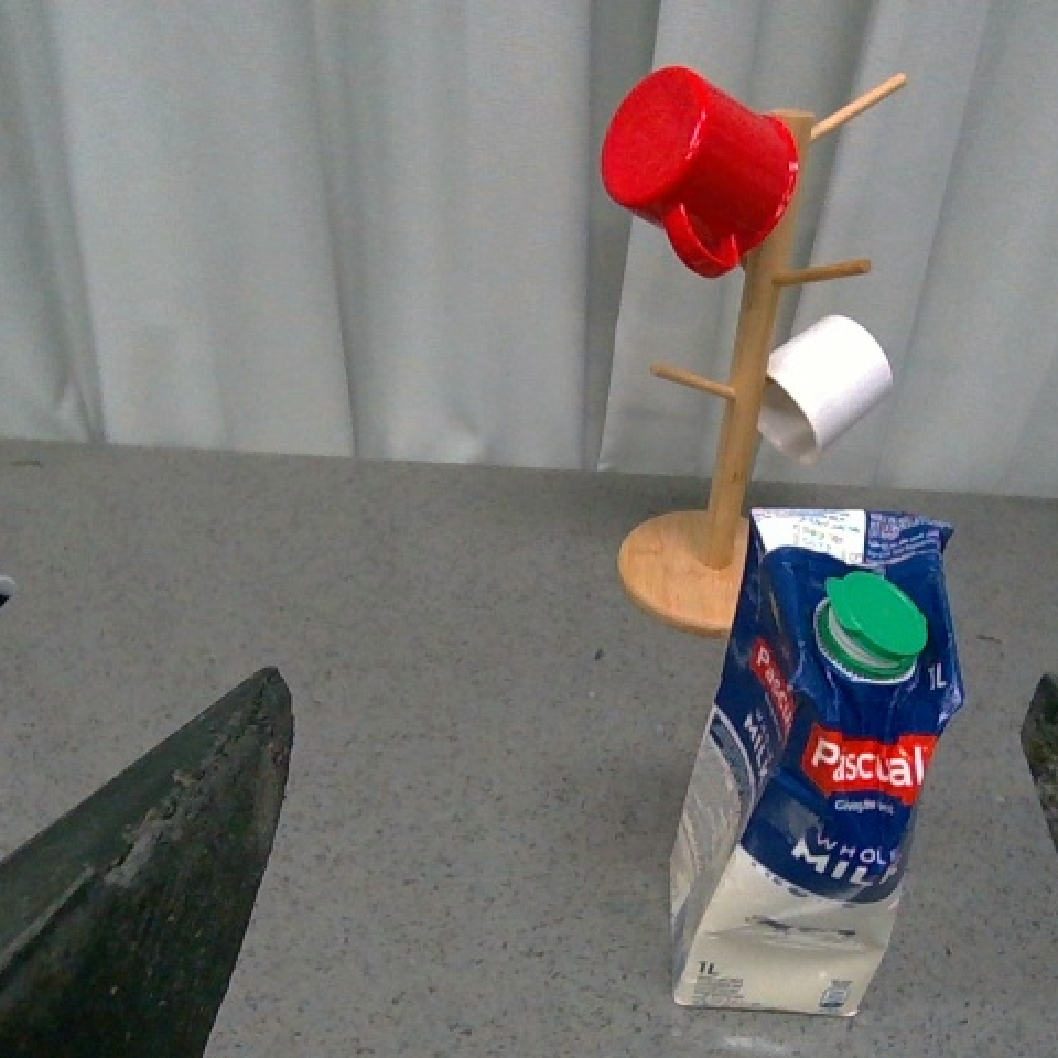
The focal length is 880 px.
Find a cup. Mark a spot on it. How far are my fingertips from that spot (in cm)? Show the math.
Where the fingertips would meet: at (658, 702), depth ≈ 10.2 cm
Cup: at (695, 164), depth ≈ 38.4 cm
Forward = object depth - fingertip depth = 38.4 - 10.2 = 28.2 cm
Right of the fingertips ≈ 4.5 cm
Down from the fingertips ≈ -18.4 cm
Straight-line distance = √(forward² + right² + down²) = √(28.2² + 4.5² + (-18.4)²) = 34.0 cm
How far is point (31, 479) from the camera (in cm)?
65.3
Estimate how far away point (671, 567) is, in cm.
58.4
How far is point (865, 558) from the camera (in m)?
0.275
